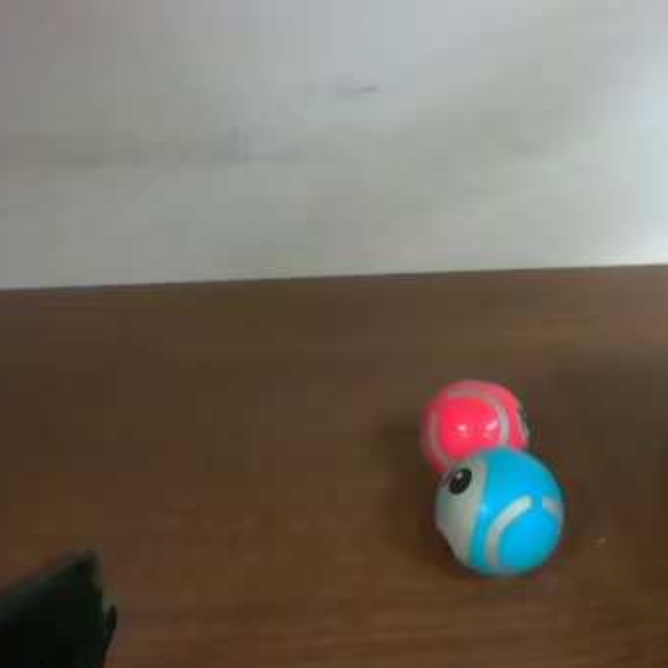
Planning a pinch grasp: is the blue ball at [498, 507] narrower than the 8.9 cm finger gap?
Options: No | Yes

Yes

Estimate the real-world distance between the blue ball at [498, 507] and the red ball at [476, 415].
Options: 3.6 cm | 6.5 cm

6.5 cm

Need depth of the red ball at [476, 415] from the camera.
Options: 33.0 cm | 49.5 cm

33.0 cm

